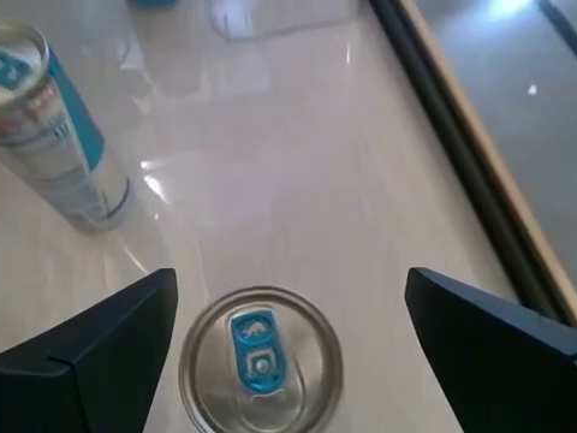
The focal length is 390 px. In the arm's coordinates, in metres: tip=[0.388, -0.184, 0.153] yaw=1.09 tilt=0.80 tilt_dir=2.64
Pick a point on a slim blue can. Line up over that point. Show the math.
Slim blue can: at (259, 359)
Going straight down, the gripper lands at: (272, 347)
Offset right in the image ≈ -0.008 m
Offset up in the image ≈ -0.006 m
Image right, in the arm's axes = (cos(yaw), sin(yaw)) = (cos(1.09), sin(1.09)) = (0.462, 0.887)
Image up, in the arm's axes = (-sin(yaw), cos(yaw)) = (-0.887, 0.462)
Move = offset right × image right + offset up × image up = -0.008 × (0.462, 0.887) + (-0.006) × (-0.887, 0.462) = (0.002, -0.010) m
Target = tip + move = (0.388, -0.184) + (0.002, -0.010) = (0.390, -0.194) m
Distance to move = √(0.002² + (-0.010)²) = 0.010 m
Lined up before moving (within 0.02 m)? 0.010 < 0.02, so yes
